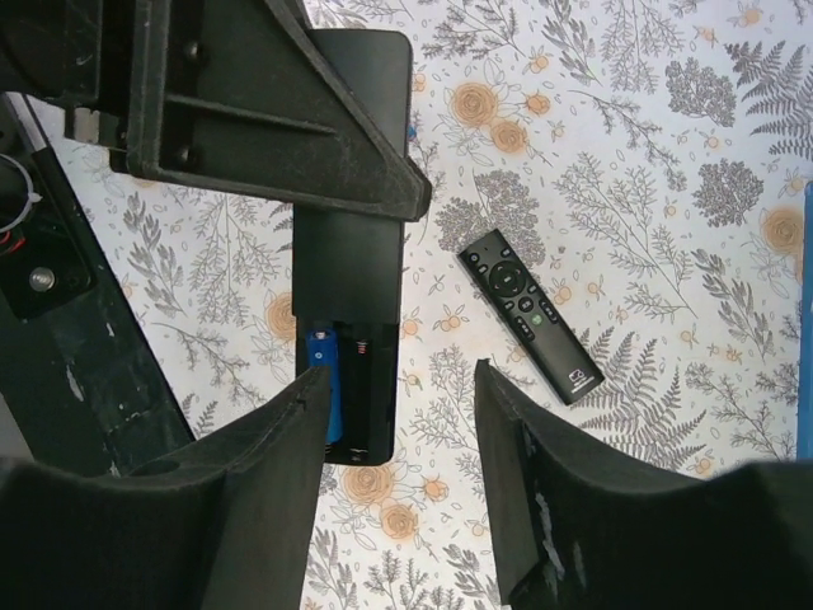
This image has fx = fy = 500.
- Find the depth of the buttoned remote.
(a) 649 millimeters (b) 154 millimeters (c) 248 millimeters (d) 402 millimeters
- (d) 402 millimeters
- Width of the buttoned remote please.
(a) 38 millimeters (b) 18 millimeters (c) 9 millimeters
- (a) 38 millimeters
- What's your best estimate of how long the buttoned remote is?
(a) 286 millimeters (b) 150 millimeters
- (b) 150 millimeters
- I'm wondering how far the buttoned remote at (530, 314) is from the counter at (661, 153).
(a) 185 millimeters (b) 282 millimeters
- (a) 185 millimeters
